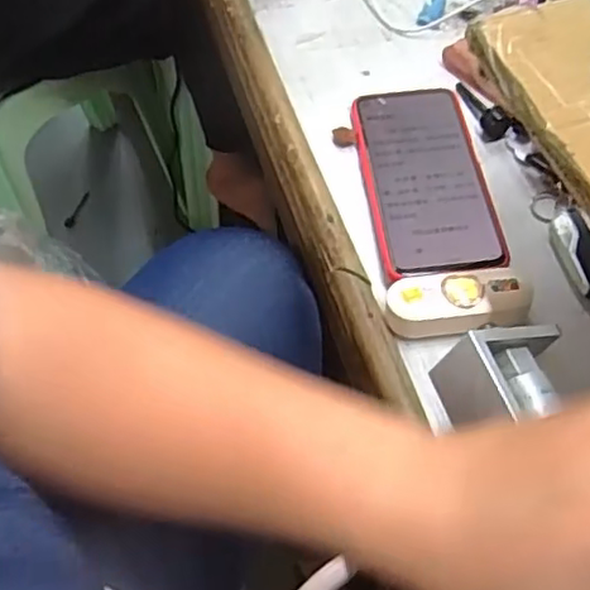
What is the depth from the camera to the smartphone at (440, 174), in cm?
47.4
